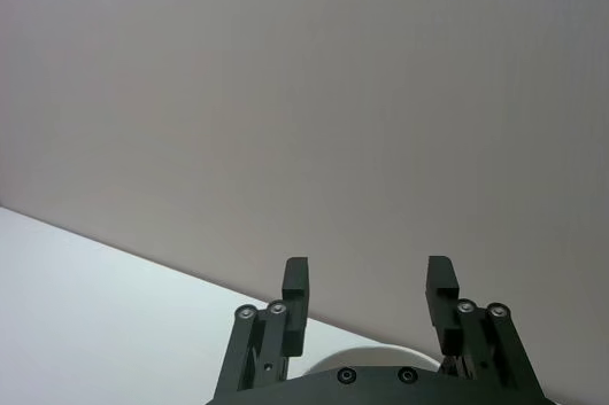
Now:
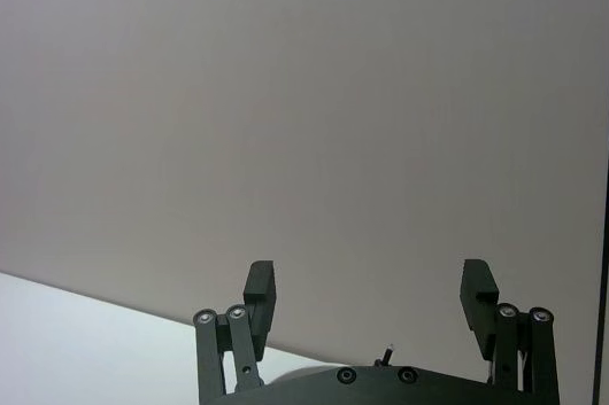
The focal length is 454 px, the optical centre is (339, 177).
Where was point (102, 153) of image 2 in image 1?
[134, 97]
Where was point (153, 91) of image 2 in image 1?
[191, 28]
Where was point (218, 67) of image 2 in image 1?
[267, 1]
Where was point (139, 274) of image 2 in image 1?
[168, 230]
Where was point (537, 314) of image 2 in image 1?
on the gripper
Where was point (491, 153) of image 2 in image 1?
[592, 113]
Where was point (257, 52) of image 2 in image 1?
out of view
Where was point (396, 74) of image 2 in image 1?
[483, 12]
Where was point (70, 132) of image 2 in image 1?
[101, 73]
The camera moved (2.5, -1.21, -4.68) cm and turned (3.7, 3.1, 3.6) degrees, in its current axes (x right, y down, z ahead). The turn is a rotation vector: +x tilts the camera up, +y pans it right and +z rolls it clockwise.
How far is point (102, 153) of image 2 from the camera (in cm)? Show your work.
Same point in image 1: (134, 97)
Lens distortion: small
Without the rotation = (134, 97) rotated by (-3.7, -3.1, -3.6) degrees = (102, 139)
Disparity in y = 139 - 153 = -14 px
Pixels from centre = 139 - 177 = -38 px
Depth = (focal length · move down - pixels from centre · move ahead) / disparity = (454 · (-1.21) - (-38) · (-4.68)) / (-14) = (-549.34 - 177.84) / (-14) = -727.18 / (-14) = 51.9 cm
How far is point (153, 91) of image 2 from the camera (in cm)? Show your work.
Same point in image 1: (191, 28)
Lens distortion: small
Without the rotation = (191, 28) rotated by (-3.7, -3.1, -3.6) degrees = (158, 68)
Disparity in y = 68 - 91 = -23 px
Pixels from centre = 68 - 177 = -109 px
Depth = (focal length · move down - pixels from centre · move ahead) / disparity = (454 · (-1.21) - (-109) · (-4.68)) / (-23) = (-549.34 - 510.12) / (-23) = -1059.46 / (-23) = 46.1 cm
